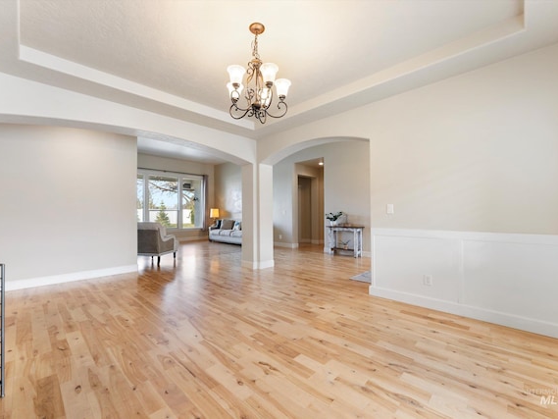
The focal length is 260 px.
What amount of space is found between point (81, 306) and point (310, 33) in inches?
156

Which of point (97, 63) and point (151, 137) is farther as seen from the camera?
point (151, 137)

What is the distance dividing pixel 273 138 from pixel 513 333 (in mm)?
4137

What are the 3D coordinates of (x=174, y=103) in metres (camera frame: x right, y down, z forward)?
(-1.44, -1.45, 3.49)

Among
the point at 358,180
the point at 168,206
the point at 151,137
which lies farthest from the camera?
the point at 168,206

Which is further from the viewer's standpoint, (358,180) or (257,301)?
(358,180)

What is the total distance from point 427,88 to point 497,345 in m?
2.70

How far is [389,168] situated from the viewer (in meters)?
3.39

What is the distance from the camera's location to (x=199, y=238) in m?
10.5

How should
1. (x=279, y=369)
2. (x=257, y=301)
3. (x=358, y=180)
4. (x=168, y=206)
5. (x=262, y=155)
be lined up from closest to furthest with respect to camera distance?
(x=279, y=369) < (x=257, y=301) < (x=262, y=155) < (x=358, y=180) < (x=168, y=206)

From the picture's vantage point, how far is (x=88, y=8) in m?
1.97

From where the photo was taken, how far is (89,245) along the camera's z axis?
4.47 metres

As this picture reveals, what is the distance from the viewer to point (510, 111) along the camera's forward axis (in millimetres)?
2606

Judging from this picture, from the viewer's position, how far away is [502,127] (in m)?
2.65

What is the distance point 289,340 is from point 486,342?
1.71 meters

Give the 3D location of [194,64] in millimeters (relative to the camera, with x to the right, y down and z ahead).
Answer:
(-919, -1573, 2769)

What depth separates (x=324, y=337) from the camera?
2.39 metres

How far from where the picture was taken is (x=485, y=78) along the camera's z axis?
273 centimetres

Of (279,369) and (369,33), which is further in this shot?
(369,33)

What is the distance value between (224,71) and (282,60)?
0.69 meters

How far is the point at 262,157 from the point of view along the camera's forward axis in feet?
16.7

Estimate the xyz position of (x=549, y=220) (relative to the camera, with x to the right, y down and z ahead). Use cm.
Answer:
(246, 10, 244)

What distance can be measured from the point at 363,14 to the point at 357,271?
4082 mm
